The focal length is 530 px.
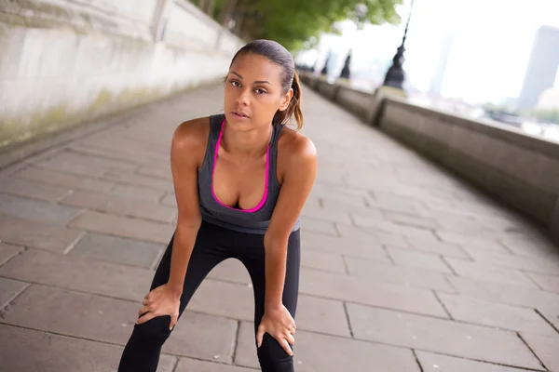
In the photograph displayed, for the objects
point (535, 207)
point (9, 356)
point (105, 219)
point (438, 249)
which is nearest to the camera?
point (9, 356)

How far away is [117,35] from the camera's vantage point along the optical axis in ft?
22.4

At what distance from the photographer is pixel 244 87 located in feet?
4.94

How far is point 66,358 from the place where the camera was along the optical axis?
211 cm

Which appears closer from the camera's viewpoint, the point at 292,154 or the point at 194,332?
the point at 292,154

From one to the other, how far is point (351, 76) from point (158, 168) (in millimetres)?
24902

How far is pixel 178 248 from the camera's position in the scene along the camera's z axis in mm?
1700

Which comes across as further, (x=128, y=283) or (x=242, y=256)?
(x=128, y=283)

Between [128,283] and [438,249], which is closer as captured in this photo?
[128,283]

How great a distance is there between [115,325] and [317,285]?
53.2 inches

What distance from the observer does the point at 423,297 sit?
346cm

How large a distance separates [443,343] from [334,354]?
692 millimetres

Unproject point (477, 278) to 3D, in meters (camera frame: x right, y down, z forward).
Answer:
(1.49, 0.70, 4.01)

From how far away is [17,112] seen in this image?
4.58 meters

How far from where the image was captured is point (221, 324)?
104 inches

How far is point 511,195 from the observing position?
6.97 metres

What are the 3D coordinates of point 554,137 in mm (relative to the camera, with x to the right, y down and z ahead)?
(3409, -606, 6605)

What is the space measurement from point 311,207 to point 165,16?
5853mm

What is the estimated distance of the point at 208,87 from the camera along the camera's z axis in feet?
57.5

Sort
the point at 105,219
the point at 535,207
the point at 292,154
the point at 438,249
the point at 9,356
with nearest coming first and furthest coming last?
the point at 292,154 → the point at 9,356 → the point at 105,219 → the point at 438,249 → the point at 535,207

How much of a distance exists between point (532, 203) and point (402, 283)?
3550 mm

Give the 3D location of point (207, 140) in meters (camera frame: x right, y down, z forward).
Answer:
(-0.22, -0.14, 1.62)

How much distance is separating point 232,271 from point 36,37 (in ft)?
9.41
